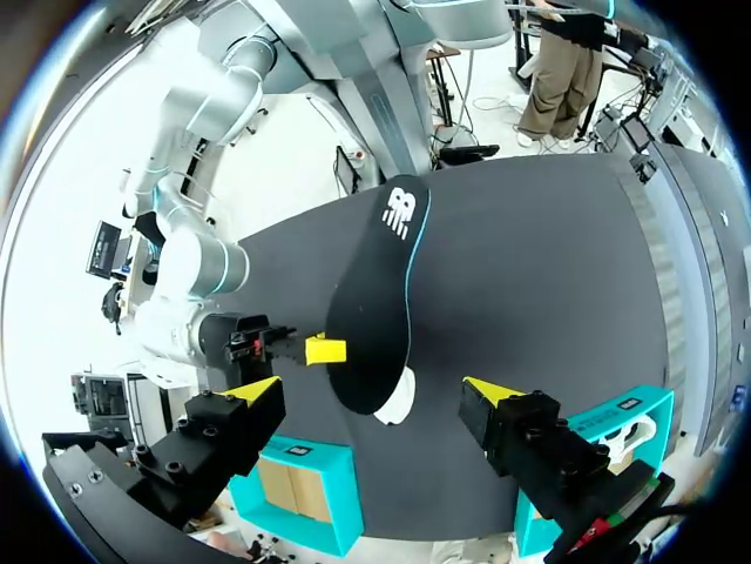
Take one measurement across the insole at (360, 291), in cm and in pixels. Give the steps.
Real size ≈ 7.4 cm
Edge pixels: (335, 288), (407, 298)
Apparent size = sqrt((407 - 335)^2 + (298 - 288)^2) = 73 px
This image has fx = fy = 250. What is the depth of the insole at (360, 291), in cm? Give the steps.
Depth = focal length * real size / apparent size = 250 * 7.4 / 73 = 25.3 cm
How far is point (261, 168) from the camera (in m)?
2.077
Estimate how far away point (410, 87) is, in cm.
60.4
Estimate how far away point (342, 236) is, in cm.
64.2
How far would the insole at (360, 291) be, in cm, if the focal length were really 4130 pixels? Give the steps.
Depth = focal length * real size / apparent size = 4130 * 7.4 / 73 = 418.7 cm
